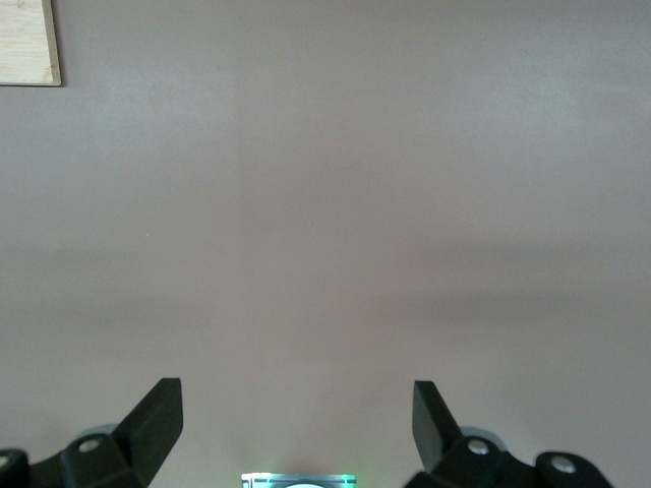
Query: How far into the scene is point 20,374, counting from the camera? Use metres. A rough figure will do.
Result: Around 0.63 m.
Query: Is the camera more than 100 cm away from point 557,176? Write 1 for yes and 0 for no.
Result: 0
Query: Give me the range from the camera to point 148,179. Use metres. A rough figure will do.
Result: About 0.56 m.
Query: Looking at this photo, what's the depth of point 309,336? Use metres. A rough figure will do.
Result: Point 309,336 sits about 0.61 m away.
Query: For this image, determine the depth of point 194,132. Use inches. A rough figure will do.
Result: 21 in.
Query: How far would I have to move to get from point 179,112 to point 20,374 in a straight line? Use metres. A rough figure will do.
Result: Straight line: 0.50 m.
